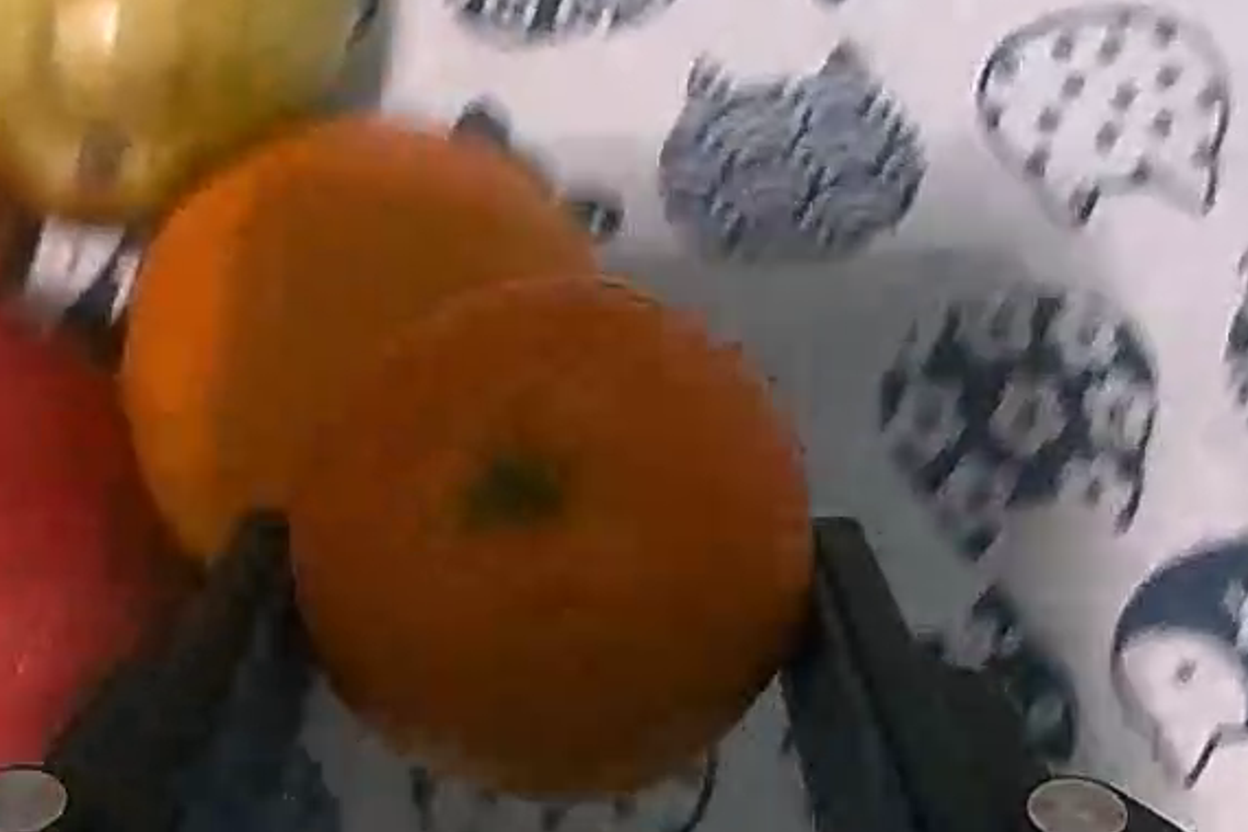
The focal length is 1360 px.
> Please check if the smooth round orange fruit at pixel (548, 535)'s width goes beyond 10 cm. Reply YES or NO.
NO.
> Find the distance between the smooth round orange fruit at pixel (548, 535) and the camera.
0.094 m.
